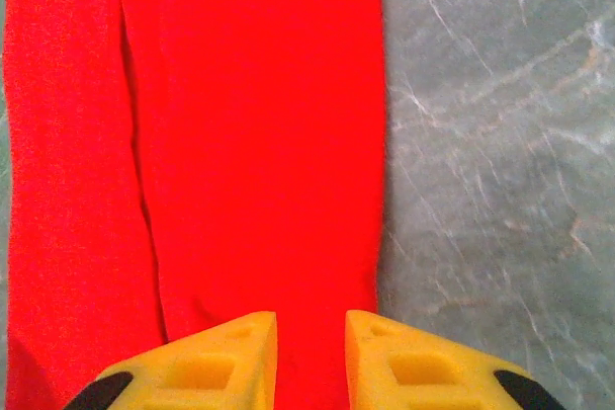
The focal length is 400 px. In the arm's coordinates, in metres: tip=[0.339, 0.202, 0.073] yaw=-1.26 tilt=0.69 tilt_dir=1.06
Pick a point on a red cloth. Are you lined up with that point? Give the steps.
Red cloth: pixel (228, 57)
Spot straight below the gripper: (386, 283)
Error right in the image: about -0.065 m
Error up in the image: about 0.090 m
Image right, in the arm's axes = (cos(yaw), sin(yaw)) = (cos(-1.26), sin(-1.26)) = (0.306, -0.952)
Image up, in the arm's axes = (-sin(yaw), cos(yaw)) = (0.952, 0.306)
Move = error right * image right + error up * image up = -0.065 * (0.306, -0.952) + 0.090 * (0.952, 0.306) = (0.066, 0.089) m
New position = tip + move = (0.339, 0.202) + (0.066, 0.089) = (0.405, 0.291) m
Distance to move = sqrt(0.066^2 + 0.089^2) = 0.111 m
Lined up (within 0.02 m)? 0.111 >= 0.02, so no
